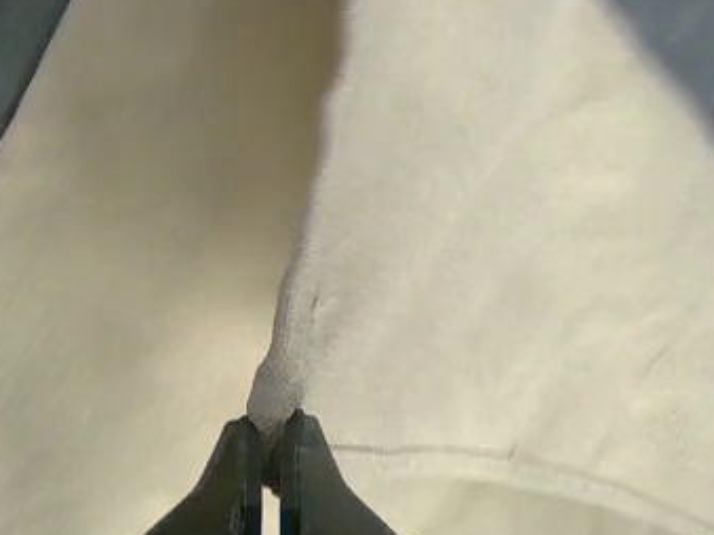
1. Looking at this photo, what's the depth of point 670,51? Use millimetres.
347 millimetres
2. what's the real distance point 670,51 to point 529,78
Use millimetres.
72 millimetres
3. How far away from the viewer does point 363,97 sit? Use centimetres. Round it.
27 centimetres
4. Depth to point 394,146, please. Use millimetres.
283 millimetres
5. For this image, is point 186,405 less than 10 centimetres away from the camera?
No
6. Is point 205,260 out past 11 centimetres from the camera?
Yes
